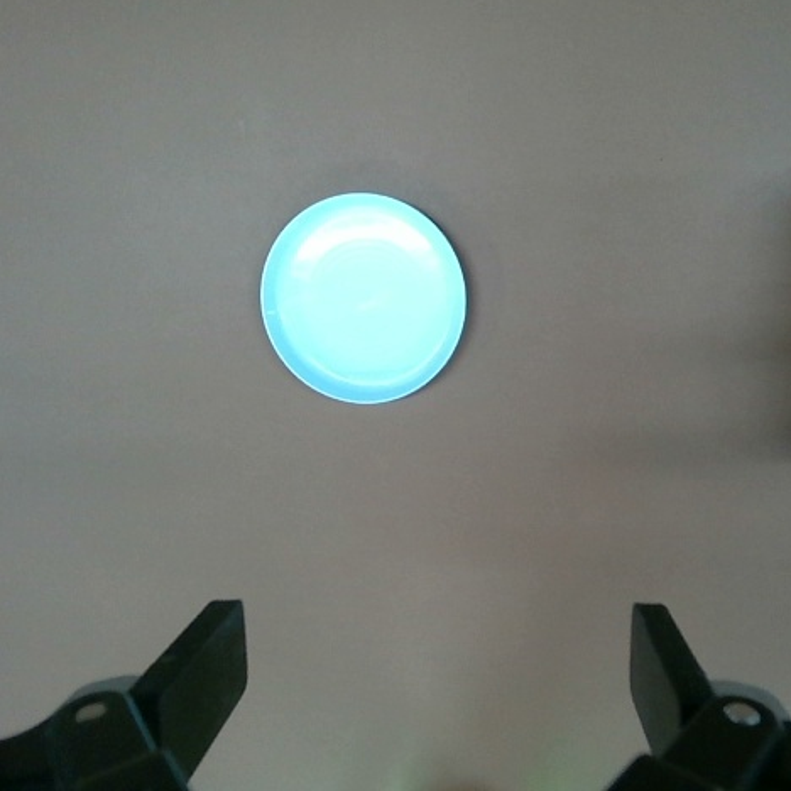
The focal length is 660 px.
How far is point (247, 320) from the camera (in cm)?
61.1
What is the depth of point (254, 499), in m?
0.643
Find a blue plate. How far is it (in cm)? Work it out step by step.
Pixel: (362, 293)
Endpoints: (363, 193), (363, 403)
Apparent span = 403 − 193 = 210 px
Real span ≈ 18.7 cm
Distance = focal length × real span / apparent span = 660 × 18.7 / 210 = 58.8 cm
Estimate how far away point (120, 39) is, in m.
0.573
